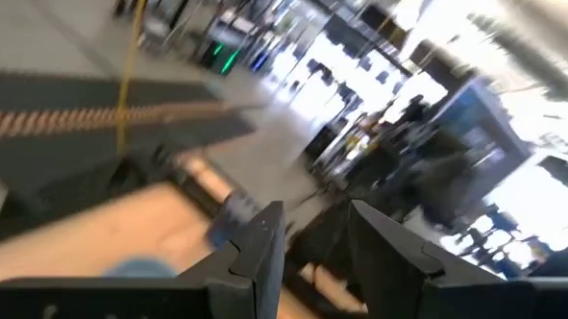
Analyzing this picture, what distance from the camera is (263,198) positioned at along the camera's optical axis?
9.405 ft

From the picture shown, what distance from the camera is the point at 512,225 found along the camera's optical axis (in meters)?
4.170

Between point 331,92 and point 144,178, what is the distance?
4.650 metres

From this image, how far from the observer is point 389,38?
15.315ft

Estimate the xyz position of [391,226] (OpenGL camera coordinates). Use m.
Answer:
(0.030, -0.018, -0.085)

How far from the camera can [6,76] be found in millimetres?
1973

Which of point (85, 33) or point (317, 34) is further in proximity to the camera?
point (317, 34)

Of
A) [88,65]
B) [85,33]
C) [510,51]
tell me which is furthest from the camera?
[510,51]

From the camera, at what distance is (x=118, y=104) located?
8.349 ft

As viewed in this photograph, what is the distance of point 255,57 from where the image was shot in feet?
17.575

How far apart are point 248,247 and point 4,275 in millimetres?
506

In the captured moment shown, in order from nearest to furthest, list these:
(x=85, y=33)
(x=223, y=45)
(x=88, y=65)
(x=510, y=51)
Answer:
(x=88, y=65) → (x=85, y=33) → (x=510, y=51) → (x=223, y=45)

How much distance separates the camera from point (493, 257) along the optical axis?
417.6 cm

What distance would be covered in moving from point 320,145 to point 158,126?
2468 mm

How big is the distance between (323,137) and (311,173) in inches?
27.40

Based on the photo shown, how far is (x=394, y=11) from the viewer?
15.080 feet

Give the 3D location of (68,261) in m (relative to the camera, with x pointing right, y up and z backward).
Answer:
(-0.327, -0.155, -0.468)

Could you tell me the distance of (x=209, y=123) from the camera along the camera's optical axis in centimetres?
338.5

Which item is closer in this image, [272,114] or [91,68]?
[91,68]

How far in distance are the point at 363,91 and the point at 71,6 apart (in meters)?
3.926

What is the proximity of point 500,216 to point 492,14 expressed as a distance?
8.647ft

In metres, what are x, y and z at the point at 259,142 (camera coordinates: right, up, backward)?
(-0.293, 0.205, -3.834)

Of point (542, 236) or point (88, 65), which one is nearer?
point (88, 65)
